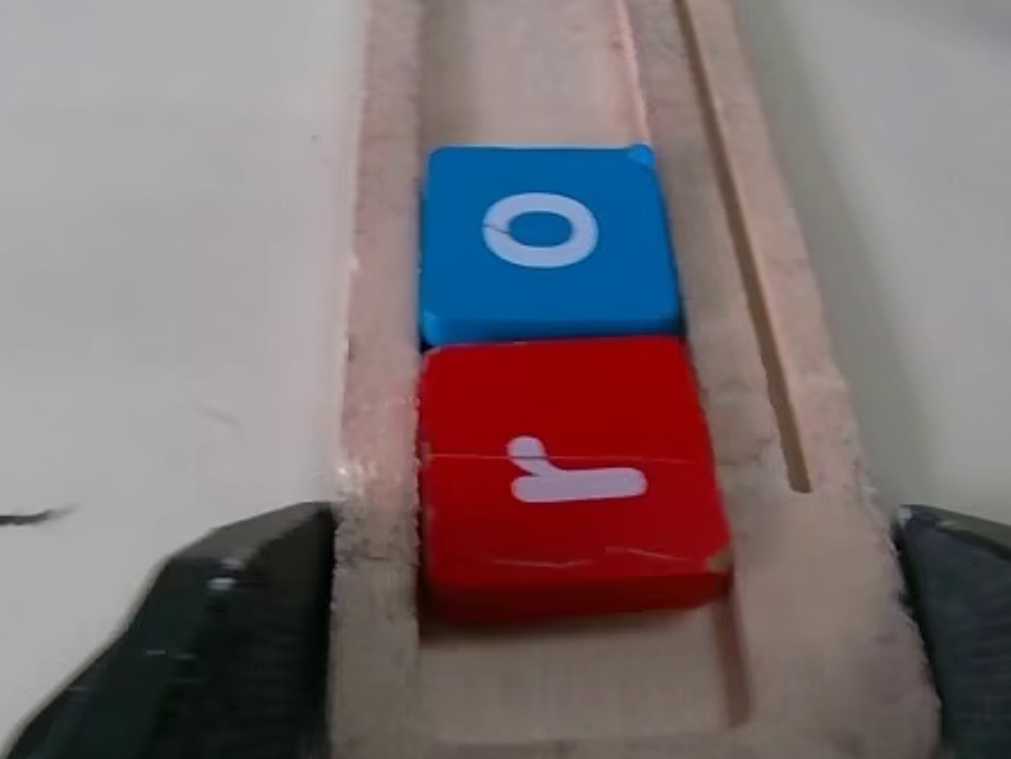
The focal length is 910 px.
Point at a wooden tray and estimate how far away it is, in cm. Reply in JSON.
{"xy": [519, 28], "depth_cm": 14.3}
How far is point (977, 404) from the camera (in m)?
0.113
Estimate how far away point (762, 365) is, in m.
0.111
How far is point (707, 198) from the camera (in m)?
0.125
